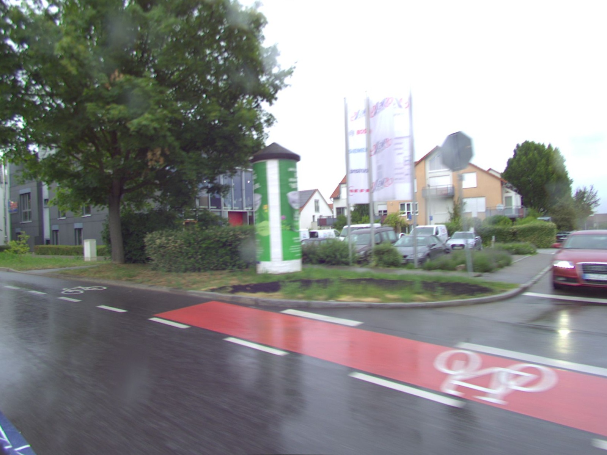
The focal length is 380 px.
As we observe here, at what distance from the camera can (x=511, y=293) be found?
26.0ft

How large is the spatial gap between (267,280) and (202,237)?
2945 millimetres

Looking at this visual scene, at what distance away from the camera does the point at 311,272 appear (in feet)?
30.9

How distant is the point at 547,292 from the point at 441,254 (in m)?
6.08

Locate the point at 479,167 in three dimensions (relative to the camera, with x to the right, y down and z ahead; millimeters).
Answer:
(19166, -6398, 41877)

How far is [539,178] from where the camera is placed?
50.2 m

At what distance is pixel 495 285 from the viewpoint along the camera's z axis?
27.1 feet

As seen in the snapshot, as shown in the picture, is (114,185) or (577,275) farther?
(114,185)

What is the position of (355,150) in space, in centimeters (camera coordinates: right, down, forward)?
(202, -293, 1495)

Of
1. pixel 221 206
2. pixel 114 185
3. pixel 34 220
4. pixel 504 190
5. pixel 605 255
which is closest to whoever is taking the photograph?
pixel 605 255

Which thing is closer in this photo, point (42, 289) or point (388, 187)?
point (42, 289)

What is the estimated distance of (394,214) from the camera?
4360cm

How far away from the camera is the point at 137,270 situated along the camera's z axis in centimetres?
1165

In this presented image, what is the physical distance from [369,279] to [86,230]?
26.4 meters

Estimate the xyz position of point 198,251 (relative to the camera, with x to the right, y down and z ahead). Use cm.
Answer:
(-304, 67, 1087)

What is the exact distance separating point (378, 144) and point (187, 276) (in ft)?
27.3

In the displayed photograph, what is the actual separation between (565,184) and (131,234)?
55965 mm

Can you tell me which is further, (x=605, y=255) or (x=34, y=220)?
(x=34, y=220)

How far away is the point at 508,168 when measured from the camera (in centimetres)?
5285

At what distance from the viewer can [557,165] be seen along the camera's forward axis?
50259mm

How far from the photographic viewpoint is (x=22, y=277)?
43.0 ft

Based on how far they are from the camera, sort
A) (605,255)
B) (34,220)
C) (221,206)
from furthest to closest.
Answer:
(34,220) → (221,206) → (605,255)

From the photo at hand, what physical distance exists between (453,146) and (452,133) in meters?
0.32
